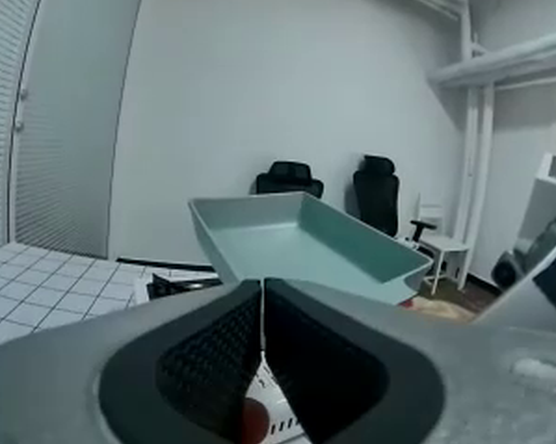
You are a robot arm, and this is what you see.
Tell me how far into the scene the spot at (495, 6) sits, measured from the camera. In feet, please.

5.8 feet.

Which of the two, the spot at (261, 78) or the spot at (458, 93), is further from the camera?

The spot at (458, 93).

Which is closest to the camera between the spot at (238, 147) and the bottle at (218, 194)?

There isn't a bottle in this view.

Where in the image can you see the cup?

I don't see any cup in this image.

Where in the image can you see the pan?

(302, 238)

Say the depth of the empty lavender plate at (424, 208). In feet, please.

I don't see an empty lavender plate.

